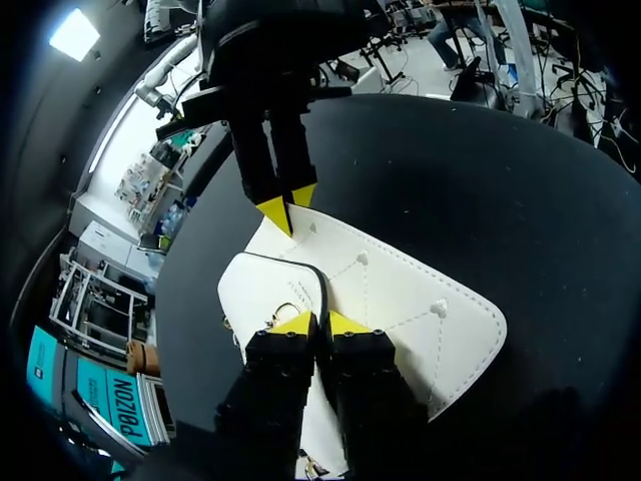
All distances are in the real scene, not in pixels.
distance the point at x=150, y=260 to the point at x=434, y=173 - 459.7 centimetres
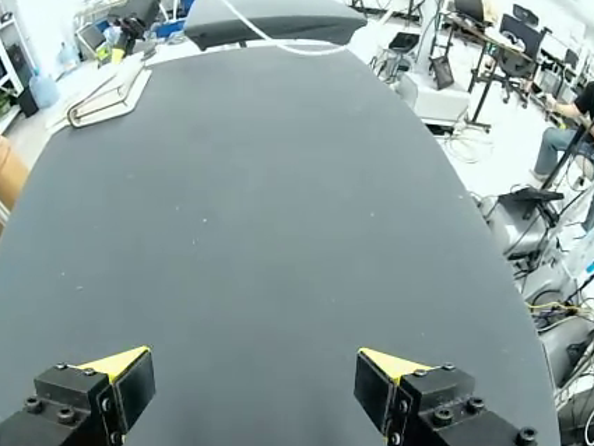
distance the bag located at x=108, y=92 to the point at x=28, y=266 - 36.5 centimetres
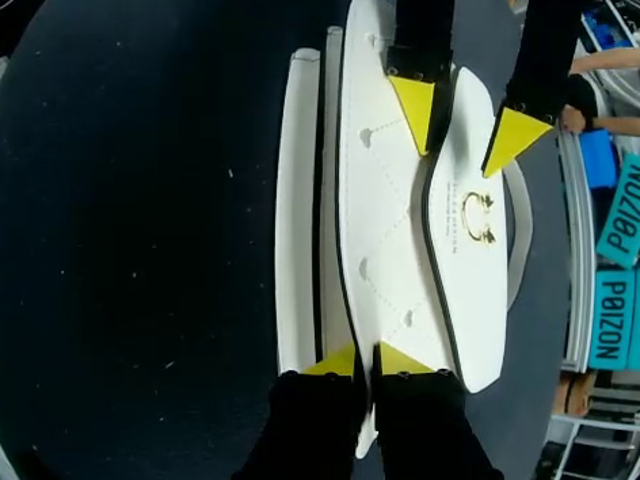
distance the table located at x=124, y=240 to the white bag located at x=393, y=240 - 11.4 centimetres
